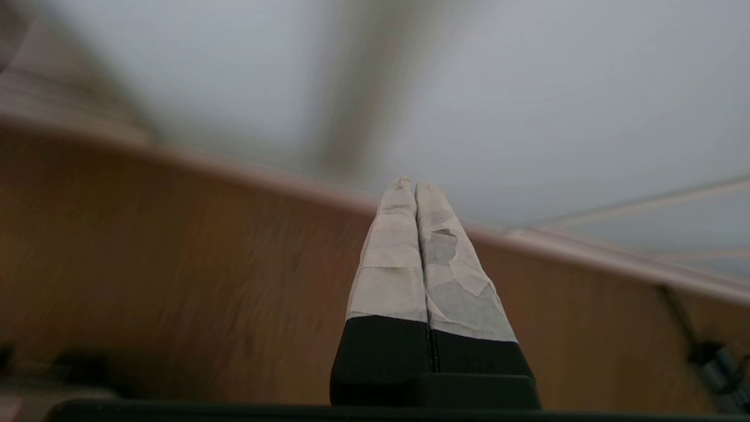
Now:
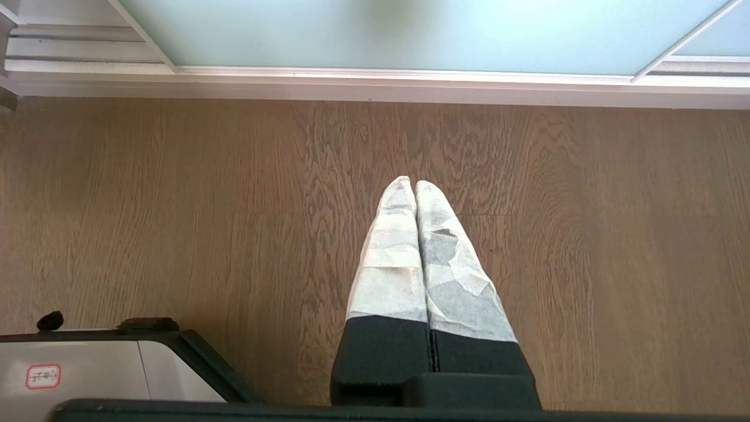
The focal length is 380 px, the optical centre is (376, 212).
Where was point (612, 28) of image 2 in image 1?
[486, 207]
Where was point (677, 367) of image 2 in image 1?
out of view
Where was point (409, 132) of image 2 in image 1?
[335, 229]
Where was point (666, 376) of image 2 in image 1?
out of view
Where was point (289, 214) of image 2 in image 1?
[223, 277]
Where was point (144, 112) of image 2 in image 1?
[113, 163]
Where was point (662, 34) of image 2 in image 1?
[517, 216]
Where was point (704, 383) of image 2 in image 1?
out of view
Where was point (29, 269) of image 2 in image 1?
out of view
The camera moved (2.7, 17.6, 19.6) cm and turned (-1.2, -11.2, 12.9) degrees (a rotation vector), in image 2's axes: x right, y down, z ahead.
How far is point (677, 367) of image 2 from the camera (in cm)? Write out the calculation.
Match in image 1: out of view, so can't triangulate
Depth by eye ≈ 65.9 cm
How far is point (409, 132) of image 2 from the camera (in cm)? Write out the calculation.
Match in image 1: (335, 229)
Lens distortion: small
Without the rotation = (335, 229) rotated by (1.2, 11.2, -12.9) degrees = (413, 221)
Disparity in y = 221 - 132 = 89 px
Pixels from centre = 221 - 212 = 9 px
Depth = (focal length × move down - pixels from centre × move ahead) / disparity = (380 × 17.6 - 9 × 19.6) / 89 = (6688 - 176.4) / 89 = 6511.6 / 89 = 73.2 cm
